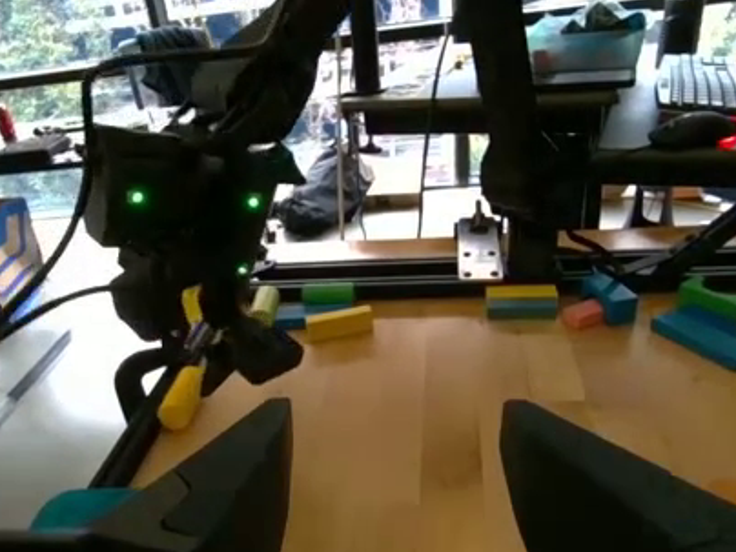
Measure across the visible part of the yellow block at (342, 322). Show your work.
Real size ~ 7.1 cm
Opposite edges: (307, 329), (372, 318)
Apparent size = sqrt((372 - 307)**2 + (329 - 318)**2) = 66 px
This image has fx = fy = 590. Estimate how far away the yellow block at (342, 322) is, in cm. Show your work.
Depth = focal length * real size / apparent size = 590 * 7.1 / 66 = 63.5 cm
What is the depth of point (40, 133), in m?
2.223
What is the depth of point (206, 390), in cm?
51.5
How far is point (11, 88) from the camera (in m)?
3.307
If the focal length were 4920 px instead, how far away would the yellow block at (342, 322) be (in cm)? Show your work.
Depth = focal length * real size / apparent size = 4920 * 7.1 / 66 = 529.3 cm
